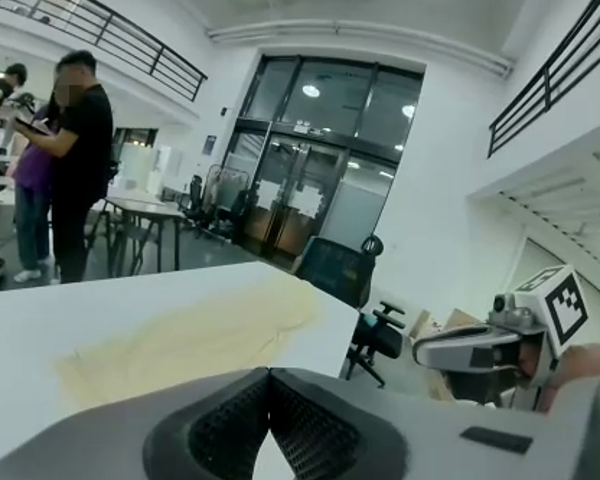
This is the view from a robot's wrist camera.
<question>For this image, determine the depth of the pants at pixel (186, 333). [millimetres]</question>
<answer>approximately 405 millimetres</answer>
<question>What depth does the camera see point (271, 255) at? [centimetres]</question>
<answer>approximately 434 centimetres</answer>
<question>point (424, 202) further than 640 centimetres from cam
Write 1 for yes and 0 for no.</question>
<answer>0</answer>
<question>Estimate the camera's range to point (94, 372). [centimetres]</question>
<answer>approximately 21 centimetres</answer>
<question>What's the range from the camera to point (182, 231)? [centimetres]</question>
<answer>approximately 407 centimetres</answer>
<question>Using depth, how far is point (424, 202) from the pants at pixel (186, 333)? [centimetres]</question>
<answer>approximately 376 centimetres</answer>
